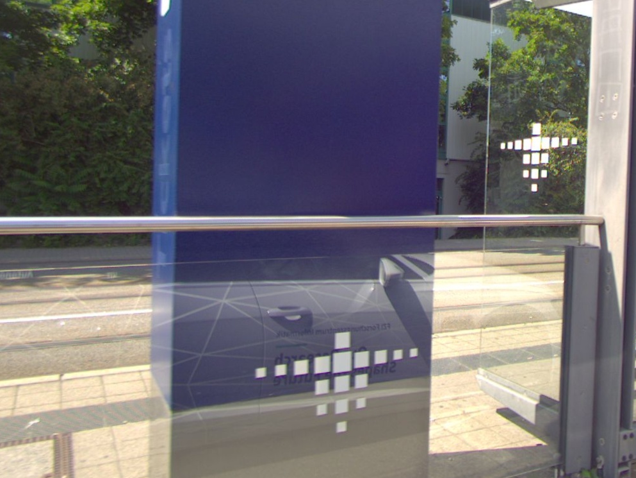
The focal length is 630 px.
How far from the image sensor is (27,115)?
14.8 meters

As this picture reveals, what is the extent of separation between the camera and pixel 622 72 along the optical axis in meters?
2.23

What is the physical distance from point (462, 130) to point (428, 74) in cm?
2447

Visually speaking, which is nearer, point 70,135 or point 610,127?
point 610,127

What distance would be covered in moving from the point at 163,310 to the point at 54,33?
13489mm

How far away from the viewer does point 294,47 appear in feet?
6.68

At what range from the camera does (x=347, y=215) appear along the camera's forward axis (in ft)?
7.01

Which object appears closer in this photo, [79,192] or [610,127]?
[610,127]

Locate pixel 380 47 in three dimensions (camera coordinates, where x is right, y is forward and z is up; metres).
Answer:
(0.22, 2.13, 0.63)

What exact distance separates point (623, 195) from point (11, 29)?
61.1 ft

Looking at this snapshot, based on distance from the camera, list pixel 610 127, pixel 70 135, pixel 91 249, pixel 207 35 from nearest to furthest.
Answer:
pixel 207 35 < pixel 610 127 < pixel 91 249 < pixel 70 135

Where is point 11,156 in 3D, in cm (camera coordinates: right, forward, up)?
(-654, 1507, 176)

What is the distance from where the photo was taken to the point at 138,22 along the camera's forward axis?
2.17 meters

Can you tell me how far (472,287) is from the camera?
790 cm

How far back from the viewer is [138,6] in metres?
2.16

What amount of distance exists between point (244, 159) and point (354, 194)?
0.39 metres

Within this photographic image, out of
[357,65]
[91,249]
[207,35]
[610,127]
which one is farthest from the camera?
[91,249]

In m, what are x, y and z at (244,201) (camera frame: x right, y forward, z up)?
(-0.22, 2.02, 0.11)

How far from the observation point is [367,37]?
2.12m

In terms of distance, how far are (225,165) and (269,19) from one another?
0.45 metres

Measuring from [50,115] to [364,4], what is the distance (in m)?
14.4

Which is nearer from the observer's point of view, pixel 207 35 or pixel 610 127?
pixel 207 35

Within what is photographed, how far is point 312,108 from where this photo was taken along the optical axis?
2064 mm
